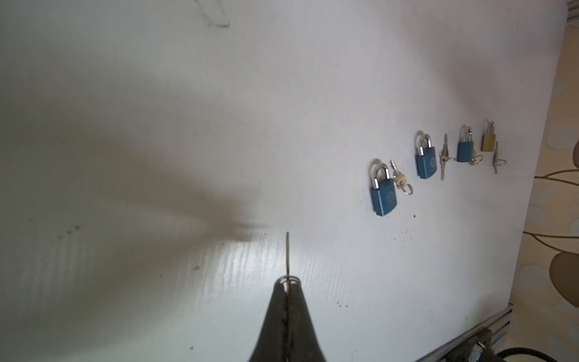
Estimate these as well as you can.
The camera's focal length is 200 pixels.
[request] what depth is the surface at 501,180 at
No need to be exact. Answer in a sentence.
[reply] The picture puts the surface at 501,180 at a depth of 37 cm.
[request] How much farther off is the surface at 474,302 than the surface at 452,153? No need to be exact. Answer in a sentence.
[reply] The distance from the camera to the surface at 474,302 minus the distance to the surface at 452,153 comes out to 11 cm.
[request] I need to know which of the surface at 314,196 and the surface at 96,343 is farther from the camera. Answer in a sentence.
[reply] As for the surface at 314,196 and the surface at 96,343, the farther away is the surface at 314,196.
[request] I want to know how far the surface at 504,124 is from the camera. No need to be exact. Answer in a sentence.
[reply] The camera depth at the surface at 504,124 is 35 cm.
